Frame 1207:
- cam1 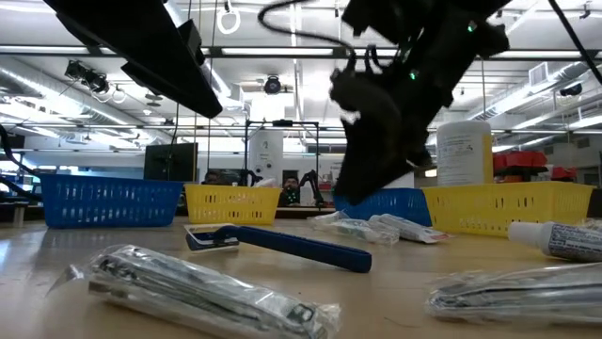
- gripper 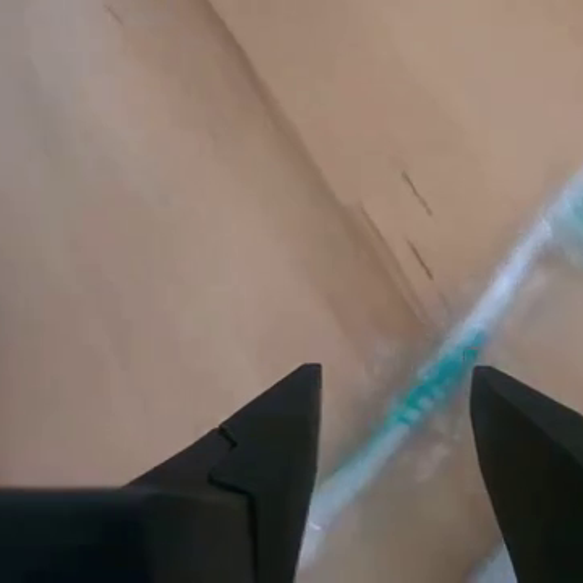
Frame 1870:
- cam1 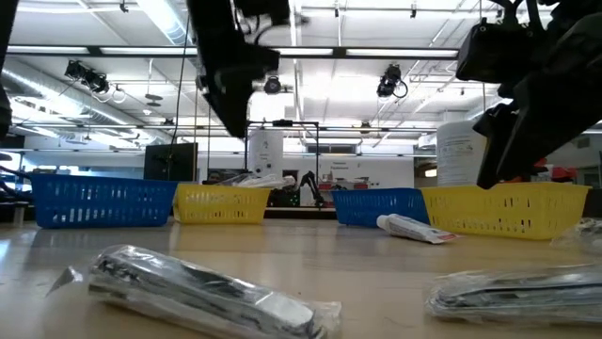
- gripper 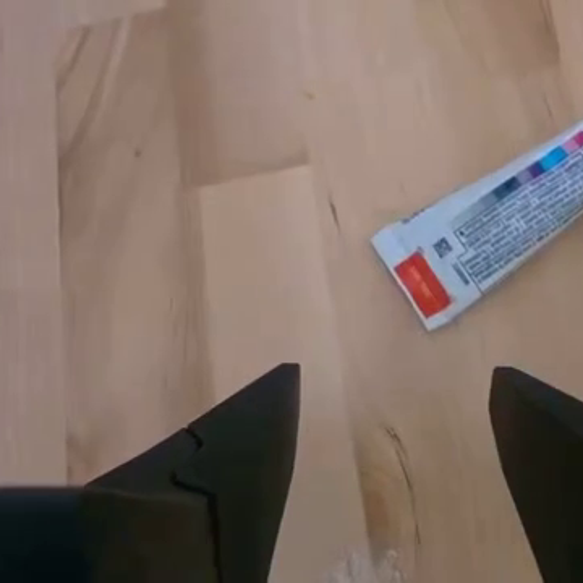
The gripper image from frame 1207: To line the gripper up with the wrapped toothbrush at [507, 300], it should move 0.031m to the right and 0.003m up.
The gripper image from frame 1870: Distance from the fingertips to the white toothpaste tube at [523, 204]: 0.075m.
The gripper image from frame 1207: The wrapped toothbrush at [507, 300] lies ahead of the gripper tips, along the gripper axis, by 0.041m.
